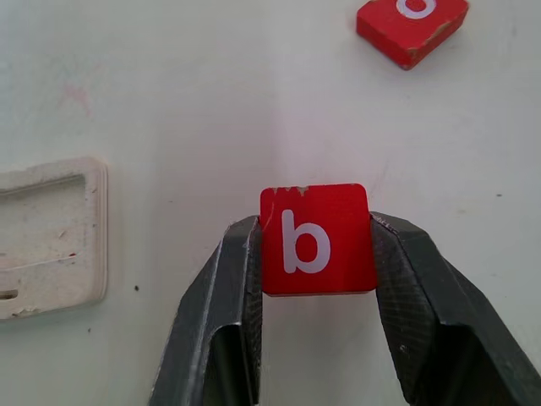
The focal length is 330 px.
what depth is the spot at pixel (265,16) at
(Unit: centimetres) 14.9cm
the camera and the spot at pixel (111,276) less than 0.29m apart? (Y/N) Y
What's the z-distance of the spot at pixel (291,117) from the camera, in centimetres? 13.3cm
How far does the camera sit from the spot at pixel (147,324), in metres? 0.115m
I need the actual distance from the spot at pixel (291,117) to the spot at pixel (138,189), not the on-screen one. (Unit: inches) 2.6in
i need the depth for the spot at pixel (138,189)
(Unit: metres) 0.131m
